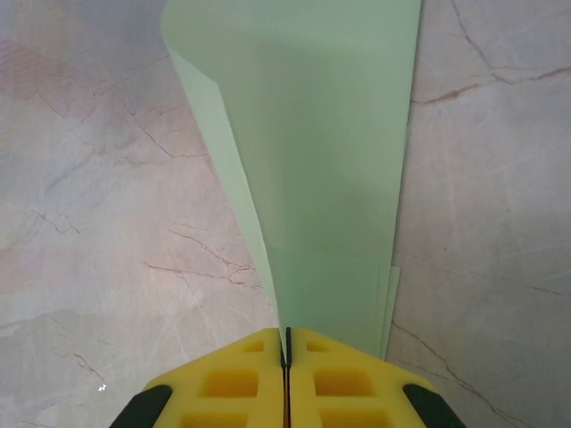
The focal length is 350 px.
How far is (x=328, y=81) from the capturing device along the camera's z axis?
11.0 centimetres

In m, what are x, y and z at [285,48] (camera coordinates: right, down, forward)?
(0.001, -0.058, 0.122)

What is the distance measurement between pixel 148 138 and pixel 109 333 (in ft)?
0.32

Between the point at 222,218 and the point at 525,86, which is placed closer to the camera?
the point at 525,86

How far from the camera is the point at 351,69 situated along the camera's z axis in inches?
4.15

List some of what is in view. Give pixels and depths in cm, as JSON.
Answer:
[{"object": "folded layers", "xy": [312, 160], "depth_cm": 11.1}]

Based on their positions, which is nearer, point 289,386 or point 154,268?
point 289,386

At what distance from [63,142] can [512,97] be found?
0.24 metres

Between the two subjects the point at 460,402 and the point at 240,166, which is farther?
the point at 240,166

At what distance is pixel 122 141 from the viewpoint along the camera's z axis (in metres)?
0.18

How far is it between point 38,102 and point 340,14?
0.25 metres

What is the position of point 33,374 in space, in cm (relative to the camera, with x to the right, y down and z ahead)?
(-15.2, 9.8, 21.3)

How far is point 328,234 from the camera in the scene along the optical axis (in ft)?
0.34

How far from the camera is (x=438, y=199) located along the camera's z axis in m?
0.09

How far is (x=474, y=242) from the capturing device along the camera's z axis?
83 millimetres

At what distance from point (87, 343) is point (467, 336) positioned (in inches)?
7.04

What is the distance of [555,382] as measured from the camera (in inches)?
2.82

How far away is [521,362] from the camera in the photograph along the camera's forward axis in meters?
0.07
